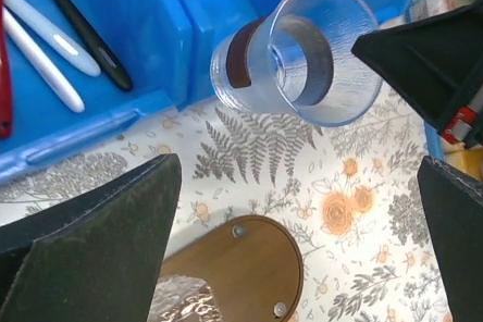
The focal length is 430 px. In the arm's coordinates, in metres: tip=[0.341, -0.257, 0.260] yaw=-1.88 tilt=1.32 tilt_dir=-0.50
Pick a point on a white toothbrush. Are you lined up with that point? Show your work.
White toothbrush: at (40, 24)
Where the gripper would land if it went straight down: (114, 229)
Error right in the image ≈ -0.081 m
Error up in the image ≈ 0.140 m
Image right, in the arm's axes = (cos(yaw), sin(yaw)) = (cos(-1.88), sin(-1.88)) = (-0.304, -0.953)
Image up, in the arm's axes = (-sin(yaw), cos(yaw)) = (0.953, -0.304)
Move = error right · image right + error up · image up = -0.081 · (-0.304, -0.953) + 0.140 · (0.953, -0.304) = (0.158, 0.035) m
Target = tip + move = (0.341, -0.257) + (0.158, 0.035) = (0.499, -0.222) m
Length of the move = √(0.158² + 0.035²) = 0.162 m
Lined up (within 0.02 m)? 0.162 ≥ 0.02, so no
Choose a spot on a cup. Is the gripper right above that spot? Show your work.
Cup: at (288, 62)
Where the gripper would land if it went straight down: (114, 229)
Error right in the image ≈ 0.057 m
Error up in the image ≈ 0.100 m
Image right, in the arm's axes = (cos(yaw), sin(yaw)) = (cos(-1.88), sin(-1.88)) = (-0.304, -0.953)
Image up, in the arm's axes = (-sin(yaw), cos(yaw)) = (0.953, -0.304)
Move = error right · image right + error up · image up = 0.057 · (-0.304, -0.953) + 0.100 · (0.953, -0.304) = (0.078, -0.085) m
Target = tip + move = (0.341, -0.257) + (0.078, -0.085) = (0.419, -0.342) m
Length of the move = √(0.078² + (-0.085)²) = 0.115 m
Lined up (within 0.02 m)? 0.115 ≥ 0.02, so no
